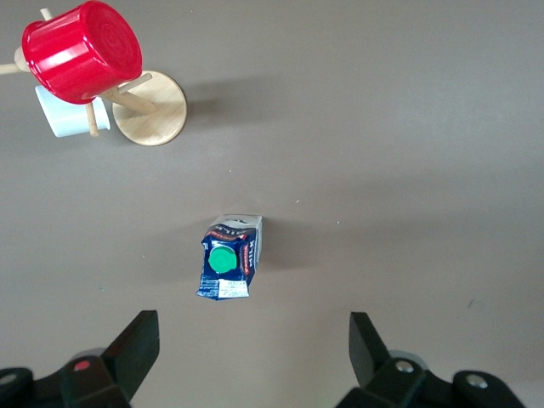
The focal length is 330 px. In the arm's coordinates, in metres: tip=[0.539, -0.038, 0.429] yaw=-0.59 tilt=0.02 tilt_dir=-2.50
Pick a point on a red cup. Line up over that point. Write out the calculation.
Red cup: at (83, 51)
Going straight down, the gripper lands at: (270, 216)
Gap right in the image ≈ -0.147 m
Gap up in the image ≈ 0.183 m
Image right, in the arm's axes = (cos(yaw), sin(yaw)) = (cos(-0.59), sin(-0.59)) = (0.831, -0.556)
Image up, in the arm's axes = (-sin(yaw), cos(yaw)) = (0.556, 0.831)
Move = gap right * image right + gap up * image up = -0.147 * (0.831, -0.556) + 0.183 * (0.556, 0.831) = (-0.020, 0.234) m
New position = tip + move = (0.539, -0.038) + (-0.020, 0.234) = (0.519, 0.196) m
Length of the move = sqrt((-0.020)^2 + 0.234^2) = 0.235 m
Lined up to begin with (within 0.02 m)? 0.235 >= 0.02, so no
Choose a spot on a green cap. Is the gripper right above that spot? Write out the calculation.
Green cap: at (222, 259)
Going straight down, the gripper lands at: (270, 216)
Gap right in the image ≈ -0.057 m
Gap up in the image ≈ -0.025 m
Image right, in the arm's axes = (cos(yaw), sin(yaw)) = (cos(-0.59), sin(-0.59)) = (0.831, -0.556)
Image up, in the arm's axes = (-sin(yaw), cos(yaw)) = (0.556, 0.831)
Move = gap right * image right + gap up * image up = -0.057 * (0.831, -0.556) + (-0.025) * (0.556, 0.831) = (-0.061, 0.011) m
New position = tip + move = (0.539, -0.038) + (-0.061, 0.011) = (0.478, -0.027) m
Length of the move = sqrt((-0.061)^2 + 0.011^2) = 0.062 m
Lined up (within 0.02 m)? 0.062 >= 0.02, so no
